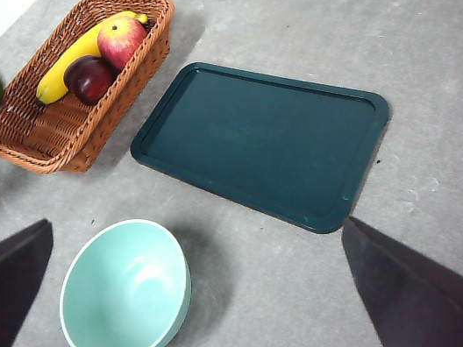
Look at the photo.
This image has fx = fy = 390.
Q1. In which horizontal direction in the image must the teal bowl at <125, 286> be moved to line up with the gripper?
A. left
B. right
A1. B

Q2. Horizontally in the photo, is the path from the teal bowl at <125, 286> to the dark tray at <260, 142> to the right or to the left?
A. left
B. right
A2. B

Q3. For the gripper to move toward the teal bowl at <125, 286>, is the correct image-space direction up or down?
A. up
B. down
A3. B

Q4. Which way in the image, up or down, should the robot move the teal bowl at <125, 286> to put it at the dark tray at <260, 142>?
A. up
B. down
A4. A

